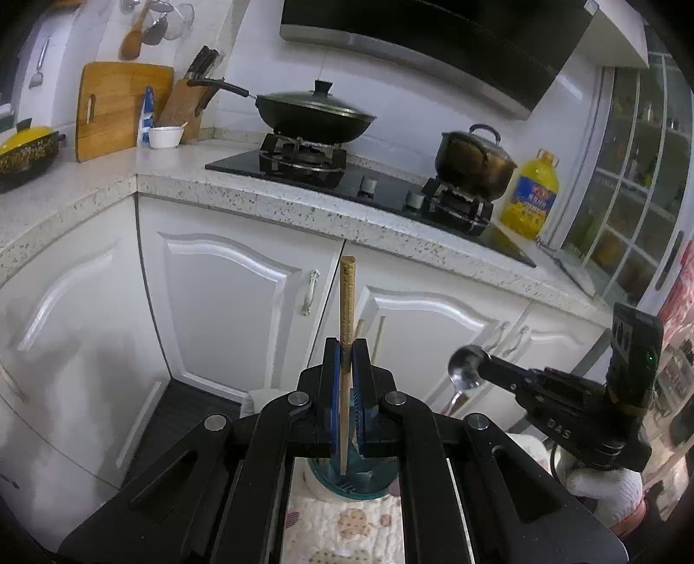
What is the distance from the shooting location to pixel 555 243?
2.965 feet

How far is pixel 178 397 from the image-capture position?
737mm

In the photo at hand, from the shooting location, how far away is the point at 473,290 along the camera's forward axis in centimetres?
48.7

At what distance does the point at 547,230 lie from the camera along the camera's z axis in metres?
0.93

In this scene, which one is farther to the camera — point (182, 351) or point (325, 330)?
point (182, 351)

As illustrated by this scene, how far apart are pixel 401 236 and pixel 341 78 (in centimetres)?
70.6

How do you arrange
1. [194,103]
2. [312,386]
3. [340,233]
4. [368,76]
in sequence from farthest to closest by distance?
1. [368,76]
2. [194,103]
3. [340,233]
4. [312,386]

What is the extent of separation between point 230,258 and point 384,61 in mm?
823

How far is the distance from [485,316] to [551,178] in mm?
663

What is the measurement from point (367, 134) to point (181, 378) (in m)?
1.06

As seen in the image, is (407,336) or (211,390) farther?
(211,390)

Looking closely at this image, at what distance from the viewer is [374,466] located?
0.25 metres

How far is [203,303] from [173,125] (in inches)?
22.01

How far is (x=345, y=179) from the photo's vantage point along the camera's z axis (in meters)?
0.59

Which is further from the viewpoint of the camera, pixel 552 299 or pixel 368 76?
pixel 368 76

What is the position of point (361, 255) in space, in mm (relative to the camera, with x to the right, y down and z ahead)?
(32, -49, 465)

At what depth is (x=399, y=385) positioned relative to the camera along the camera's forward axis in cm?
66.5

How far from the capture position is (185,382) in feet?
2.48

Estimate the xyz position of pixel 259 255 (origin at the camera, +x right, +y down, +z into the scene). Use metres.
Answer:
(-0.154, -0.052, 0.473)

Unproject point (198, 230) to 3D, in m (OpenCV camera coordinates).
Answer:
(-0.276, -0.102, 0.450)

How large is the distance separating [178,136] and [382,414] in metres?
0.83

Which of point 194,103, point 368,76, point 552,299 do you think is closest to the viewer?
point 552,299

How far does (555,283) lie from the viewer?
483mm
